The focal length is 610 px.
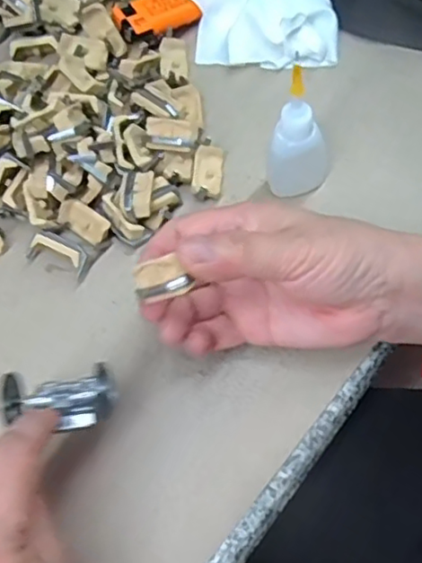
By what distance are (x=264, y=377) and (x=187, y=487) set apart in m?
0.07

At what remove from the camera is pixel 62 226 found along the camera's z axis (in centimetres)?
37.5

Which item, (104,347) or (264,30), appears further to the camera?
(264,30)

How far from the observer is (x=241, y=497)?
1.023ft

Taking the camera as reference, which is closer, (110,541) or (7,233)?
(110,541)

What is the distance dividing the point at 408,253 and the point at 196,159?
15.3 cm

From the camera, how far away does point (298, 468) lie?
1.036 ft

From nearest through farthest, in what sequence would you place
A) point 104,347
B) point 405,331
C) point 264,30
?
point 405,331
point 104,347
point 264,30

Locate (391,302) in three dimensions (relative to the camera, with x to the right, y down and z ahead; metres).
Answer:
(0.087, 0.010, 0.288)

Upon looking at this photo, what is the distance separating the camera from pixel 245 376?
0.34 metres

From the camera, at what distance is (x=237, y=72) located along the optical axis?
0.41m

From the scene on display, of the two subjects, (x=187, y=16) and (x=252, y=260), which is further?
(x=187, y=16)

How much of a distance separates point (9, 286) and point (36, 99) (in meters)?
0.12

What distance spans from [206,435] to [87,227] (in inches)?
5.57

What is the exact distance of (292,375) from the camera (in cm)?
33.3

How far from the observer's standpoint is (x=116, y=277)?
0.37 meters

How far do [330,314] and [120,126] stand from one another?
178 mm

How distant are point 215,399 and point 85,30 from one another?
0.24 m

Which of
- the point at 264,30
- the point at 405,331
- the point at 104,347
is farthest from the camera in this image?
the point at 264,30

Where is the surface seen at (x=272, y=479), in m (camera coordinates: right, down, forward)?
(0.033, 0.105, 0.313)

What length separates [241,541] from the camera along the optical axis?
12.00 inches

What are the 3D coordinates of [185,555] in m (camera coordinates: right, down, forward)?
(-0.013, 0.140, 0.305)

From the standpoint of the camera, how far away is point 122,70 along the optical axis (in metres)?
0.39
